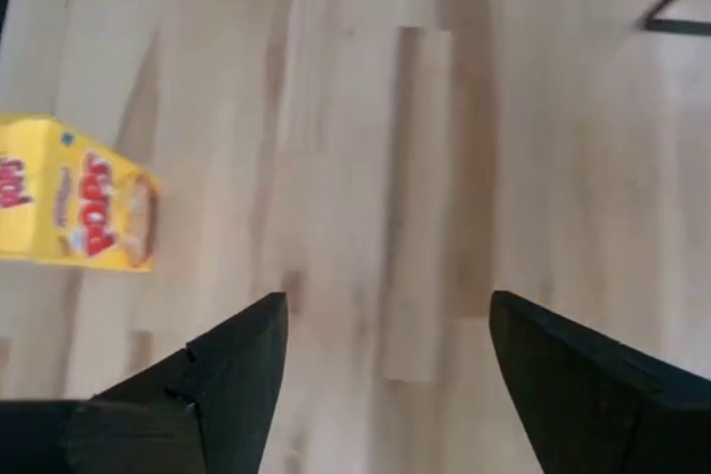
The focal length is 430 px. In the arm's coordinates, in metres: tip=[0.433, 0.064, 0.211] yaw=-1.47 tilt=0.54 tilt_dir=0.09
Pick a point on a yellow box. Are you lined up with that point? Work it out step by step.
Yellow box: pixel (56, 203)
Spot straight below the gripper: (366, 311)
Offset right in the image: about -0.162 m
Offset up in the image: about 0.054 m
Image right, in the arm's axes = (cos(yaw), sin(yaw)) = (cos(-1.47), sin(-1.47)) = (0.101, -0.995)
Image up, in the arm's axes = (-sin(yaw), cos(yaw)) = (0.995, 0.101)
Move = offset right * image right + offset up * image up = -0.162 * (0.101, -0.995) + 0.054 * (0.995, 0.101) = (0.037, 0.167) m
New position = tip + move = (0.433, 0.064) + (0.037, 0.167) = (0.470, 0.231) m
Distance to move = sqrt(0.037^2 + 0.167^2) = 0.171 m
Lined up (within 0.02 m)? 0.171 >= 0.02, so no
